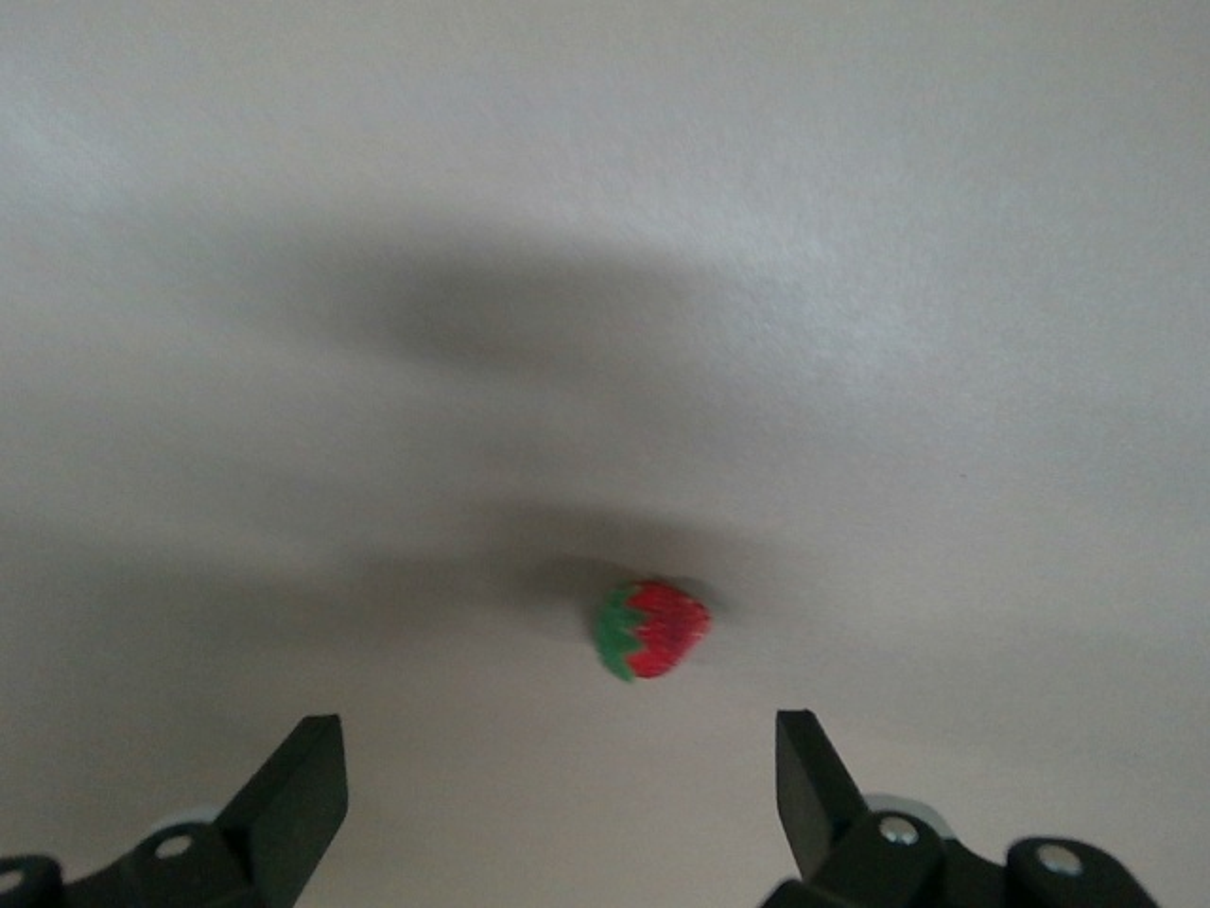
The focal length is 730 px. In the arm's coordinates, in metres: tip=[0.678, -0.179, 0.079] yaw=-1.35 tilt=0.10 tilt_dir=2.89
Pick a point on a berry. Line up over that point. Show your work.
Berry: pixel (653, 632)
Spot straight below the gripper: (585, 588)
Error right in the picture ≈ 0.021 m
Error up in the picture ≈ -0.005 m
Picture right, in the arm's axes = (cos(yaw), sin(yaw)) = (cos(-1.35), sin(-1.35)) = (0.219, -0.976)
Picture up, in the arm's axes = (-sin(yaw), cos(yaw)) = (0.976, 0.219)
Move = error right × picture right + error up × picture up = 0.021 × (0.219, -0.976) + (-0.005) × (0.976, 0.219) = (0.000, -0.022) m
Goal = tip + move = (0.678, -0.179) + (0.000, -0.022) = (0.678, -0.201) m
Length of the move = √(0.000² + (-0.022)²) = 0.022 m
Already lined up (within 0.02 m)? 0.022 ≥ 0.02, so no
